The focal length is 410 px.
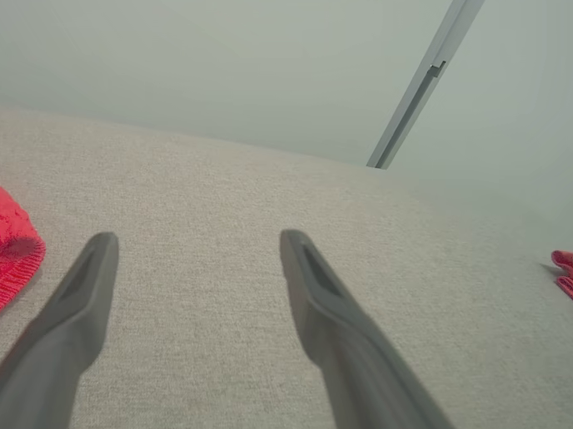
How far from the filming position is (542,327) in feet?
1.276

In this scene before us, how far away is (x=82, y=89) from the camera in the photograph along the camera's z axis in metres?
0.663

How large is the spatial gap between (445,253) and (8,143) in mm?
417

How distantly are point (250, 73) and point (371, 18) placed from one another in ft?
0.808

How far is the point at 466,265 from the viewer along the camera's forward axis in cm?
42.6

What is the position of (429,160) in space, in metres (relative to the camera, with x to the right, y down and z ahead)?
(0.336, -0.129, 1.061)

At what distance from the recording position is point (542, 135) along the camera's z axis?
1.119m

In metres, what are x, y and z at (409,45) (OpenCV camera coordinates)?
(0.239, -0.336, 0.862)

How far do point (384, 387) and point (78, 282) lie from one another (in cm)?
6.2

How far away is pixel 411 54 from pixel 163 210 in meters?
0.733

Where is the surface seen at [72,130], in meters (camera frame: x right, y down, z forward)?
(-0.210, -0.084, 0.374)

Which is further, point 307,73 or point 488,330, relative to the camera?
point 307,73

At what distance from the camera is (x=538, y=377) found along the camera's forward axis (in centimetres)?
33.1

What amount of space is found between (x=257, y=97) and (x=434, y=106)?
0.414m

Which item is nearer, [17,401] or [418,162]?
[17,401]

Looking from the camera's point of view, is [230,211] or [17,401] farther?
[230,211]

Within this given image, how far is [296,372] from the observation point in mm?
240

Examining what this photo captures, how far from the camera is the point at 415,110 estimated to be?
0.961 metres

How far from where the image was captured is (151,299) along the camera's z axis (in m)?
0.235

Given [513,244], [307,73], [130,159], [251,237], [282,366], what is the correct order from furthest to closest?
[307,73], [513,244], [130,159], [251,237], [282,366]

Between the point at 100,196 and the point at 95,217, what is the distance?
0.029m

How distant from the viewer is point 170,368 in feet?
0.679

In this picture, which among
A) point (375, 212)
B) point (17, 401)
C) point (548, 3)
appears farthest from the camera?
point (548, 3)
